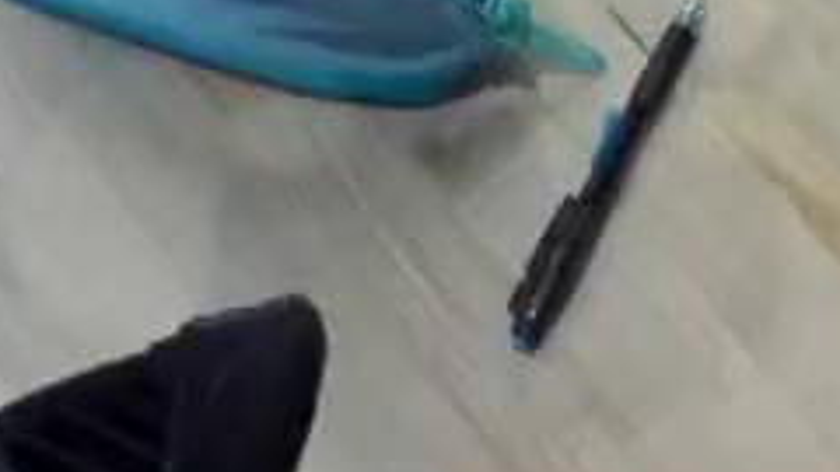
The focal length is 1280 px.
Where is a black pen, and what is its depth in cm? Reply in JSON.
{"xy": [579, 222], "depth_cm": 44.5}
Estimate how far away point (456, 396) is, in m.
0.438
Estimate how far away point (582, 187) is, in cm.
45.6
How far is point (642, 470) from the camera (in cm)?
43.0
